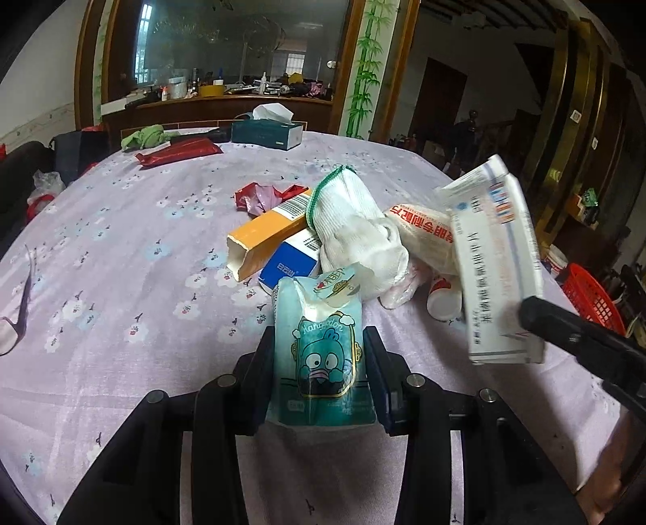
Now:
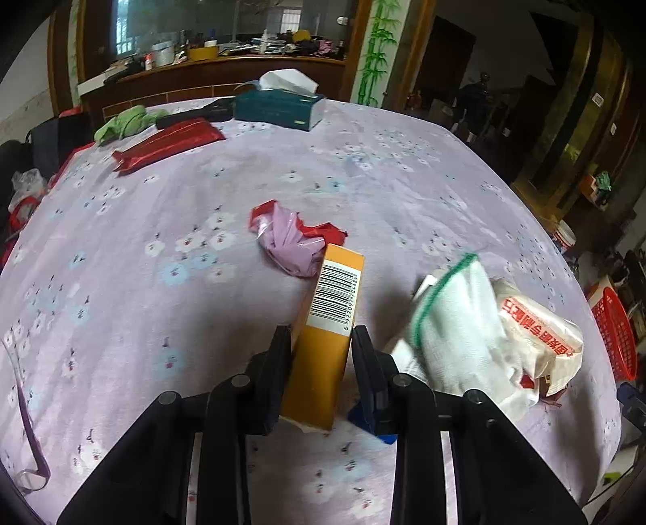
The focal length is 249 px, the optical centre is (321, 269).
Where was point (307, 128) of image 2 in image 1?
[285, 148]
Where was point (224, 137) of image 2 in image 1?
[222, 152]
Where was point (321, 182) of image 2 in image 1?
[286, 176]
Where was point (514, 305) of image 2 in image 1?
[403, 210]
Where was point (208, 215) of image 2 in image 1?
[202, 189]
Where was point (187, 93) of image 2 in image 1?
[195, 124]
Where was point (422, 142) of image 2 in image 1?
[385, 160]
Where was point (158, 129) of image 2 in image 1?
[171, 144]
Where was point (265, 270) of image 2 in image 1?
[235, 213]
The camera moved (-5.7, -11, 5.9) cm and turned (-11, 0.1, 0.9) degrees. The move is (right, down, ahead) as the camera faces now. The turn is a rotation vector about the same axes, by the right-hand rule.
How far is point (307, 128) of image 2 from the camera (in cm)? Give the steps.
In image 1: (285, 148)
Lens distortion: too large to triangulate
Depth by eye: about 35.6 cm
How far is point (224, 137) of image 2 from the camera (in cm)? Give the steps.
In image 1: (222, 152)
Lens distortion: too large to triangulate
Depth by eye: about 31.5 cm
